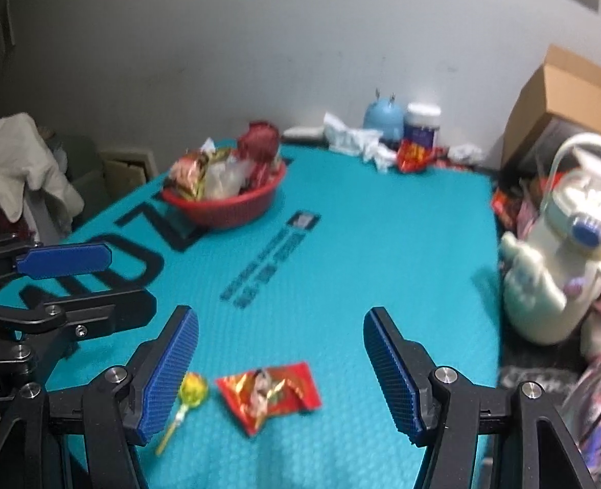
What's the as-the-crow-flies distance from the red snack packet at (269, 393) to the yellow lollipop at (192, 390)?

About 6.2 cm.

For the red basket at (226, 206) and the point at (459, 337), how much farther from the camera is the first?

Estimated 11.3 cm.

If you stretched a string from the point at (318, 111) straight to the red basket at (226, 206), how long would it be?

I get 41.4 cm.

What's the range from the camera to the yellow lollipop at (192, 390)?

Roughly 21.6 cm from the viewpoint.

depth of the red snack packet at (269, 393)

About 20.9 cm.

